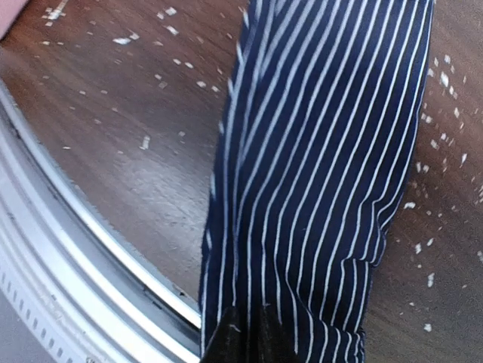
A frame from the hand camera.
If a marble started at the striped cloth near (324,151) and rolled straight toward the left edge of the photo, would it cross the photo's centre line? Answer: yes
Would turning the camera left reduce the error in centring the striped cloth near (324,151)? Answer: no
